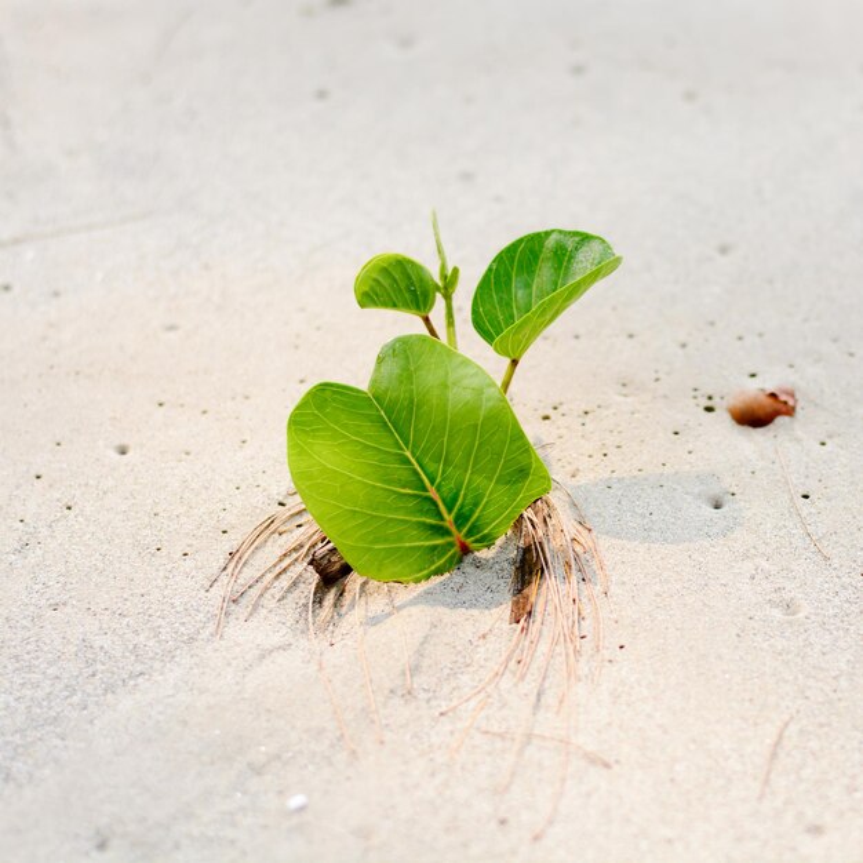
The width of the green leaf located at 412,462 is sixty-eight millimetres.
